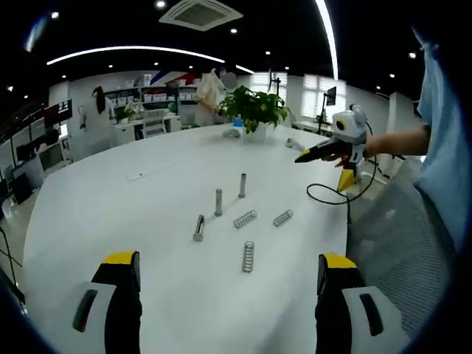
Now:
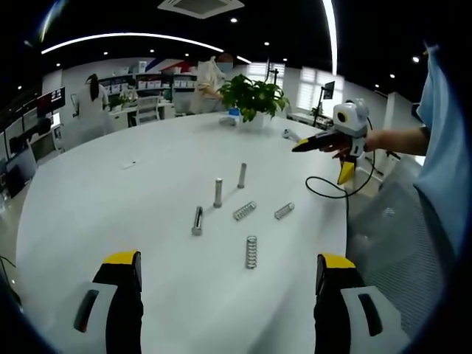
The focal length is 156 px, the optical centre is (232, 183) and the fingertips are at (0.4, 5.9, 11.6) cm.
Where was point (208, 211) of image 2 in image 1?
[209, 219]
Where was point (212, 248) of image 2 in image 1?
[212, 253]
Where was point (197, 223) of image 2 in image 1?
[198, 230]
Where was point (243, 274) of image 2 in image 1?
[240, 278]
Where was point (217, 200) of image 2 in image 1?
[217, 209]
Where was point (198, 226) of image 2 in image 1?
[199, 232]
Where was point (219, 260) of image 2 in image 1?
[218, 264]
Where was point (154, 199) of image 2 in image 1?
[158, 209]
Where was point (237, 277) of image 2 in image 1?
[234, 280]
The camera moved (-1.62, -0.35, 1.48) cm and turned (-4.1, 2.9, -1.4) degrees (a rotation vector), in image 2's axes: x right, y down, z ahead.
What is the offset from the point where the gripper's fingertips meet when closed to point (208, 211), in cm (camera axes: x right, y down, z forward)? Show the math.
Match in image 1: (209, 219)
Lens distortion: small
With the camera's turn undone = (209, 219) rotated by (4.1, -2.9, 1.4) degrees = (200, 207)
Shift in x = 200 - 208 = -8 px, too small to triangulate
Depth ≈ 28.1 cm
Right of the camera = (x - centre x) * depth / focal length = (208 - 232) * 28.1 / 156 = -4.3 cm
Down from the camera = (y - centre y) * depth / focal length = (211 - 183) * 28.1 / 156 = 5.0 cm
Offset = (right, down, depth) - fingertips = (-4.3, 5.0, 28.1) - (0.4, 5.9, 11.6) = (-4.7, -0.9, 16.5) cm
Is that point where the fingertips would close? no
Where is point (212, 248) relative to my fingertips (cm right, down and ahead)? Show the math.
Match in image 1: (212, 253)
Lens distortion: small
With the camera's turn undone = (212, 253) rotated by (4.1, -2.9, 1.4) degrees = (203, 240)
Shift in x = 203 - 212 = -9 px, too small to triangulate
Depth ≈ 21.3 cm
Right of the camera ≈ -2.8 cm
Down from the camera ≈ 9.6 cm
Offset = (right, down, depth) - fingertips = (-2.8, 9.6, 21.3) - (0.4, 5.9, 11.6) = (-3.2, 3.7, 9.7) cm
Is that point where the fingertips would close? no
